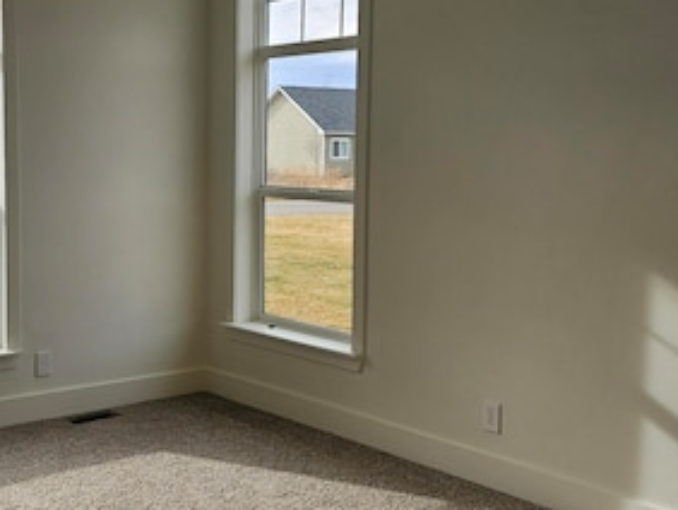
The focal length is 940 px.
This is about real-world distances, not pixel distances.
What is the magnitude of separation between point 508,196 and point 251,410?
1.90 meters

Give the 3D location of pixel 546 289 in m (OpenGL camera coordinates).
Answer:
(0.78, -0.13, -3.74)

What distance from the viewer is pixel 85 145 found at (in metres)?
4.68

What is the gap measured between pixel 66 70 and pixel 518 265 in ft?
7.83

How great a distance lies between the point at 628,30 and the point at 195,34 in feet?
8.13

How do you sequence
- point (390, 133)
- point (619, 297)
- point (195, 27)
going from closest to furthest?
point (619, 297), point (390, 133), point (195, 27)

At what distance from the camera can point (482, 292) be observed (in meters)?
3.95

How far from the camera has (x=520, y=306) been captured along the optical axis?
3.82 meters

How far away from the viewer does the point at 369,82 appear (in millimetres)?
4314

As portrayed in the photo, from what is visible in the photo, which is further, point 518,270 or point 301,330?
point 301,330

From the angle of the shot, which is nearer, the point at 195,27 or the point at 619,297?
the point at 619,297

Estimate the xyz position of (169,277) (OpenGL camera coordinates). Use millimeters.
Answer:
(-937, -124, -5130)

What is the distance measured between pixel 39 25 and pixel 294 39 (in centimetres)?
128

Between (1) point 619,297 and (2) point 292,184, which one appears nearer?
(1) point 619,297

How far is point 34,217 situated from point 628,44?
9.14 feet

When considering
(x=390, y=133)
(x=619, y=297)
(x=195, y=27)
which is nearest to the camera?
(x=619, y=297)

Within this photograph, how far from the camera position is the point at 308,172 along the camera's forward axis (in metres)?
4.80

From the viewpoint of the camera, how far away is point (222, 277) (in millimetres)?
5185

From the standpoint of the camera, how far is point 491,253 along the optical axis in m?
3.91

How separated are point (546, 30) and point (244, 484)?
215 centimetres

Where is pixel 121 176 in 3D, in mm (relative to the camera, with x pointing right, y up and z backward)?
(-1145, 412, -4852)

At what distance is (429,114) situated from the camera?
409 centimetres

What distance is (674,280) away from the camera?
3.39 m
